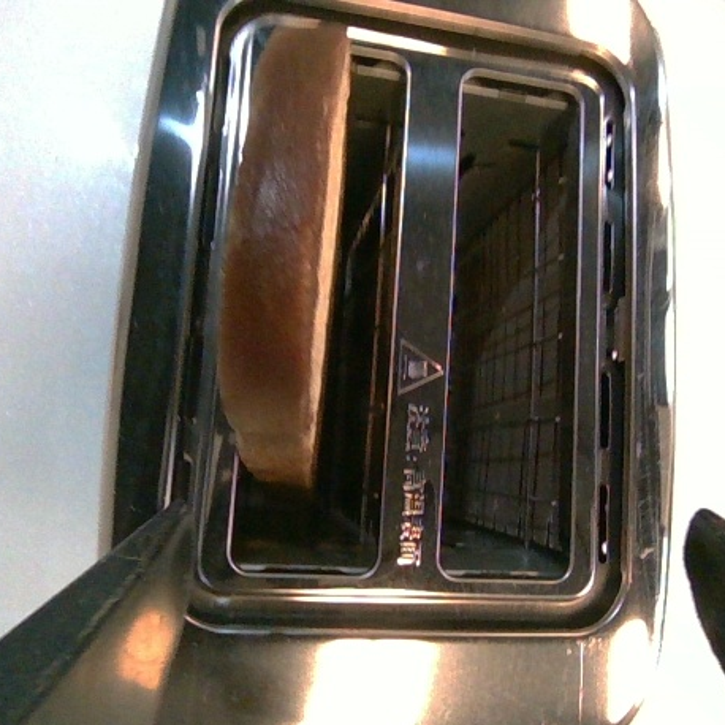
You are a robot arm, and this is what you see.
[INFO] the bread at (288, 182) lateral offset from jaws: Left 2.8 centimeters.
[INFO] vertical aim offset for the bread at (288, 182), gripper frame: Up 4.1 centimeters.
